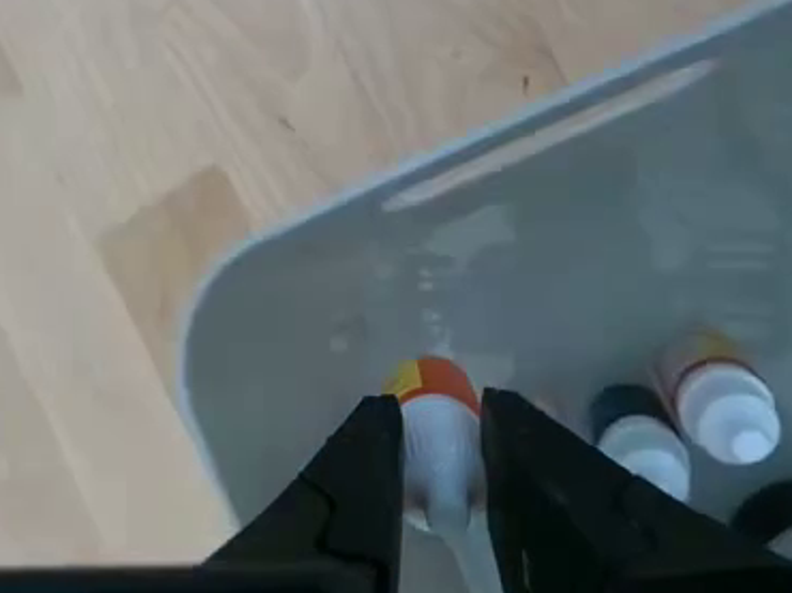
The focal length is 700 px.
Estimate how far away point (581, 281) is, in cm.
17.4
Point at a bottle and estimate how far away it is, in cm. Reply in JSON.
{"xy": [718, 397], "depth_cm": 13.4}
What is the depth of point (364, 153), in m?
0.185
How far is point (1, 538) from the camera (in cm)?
23.7
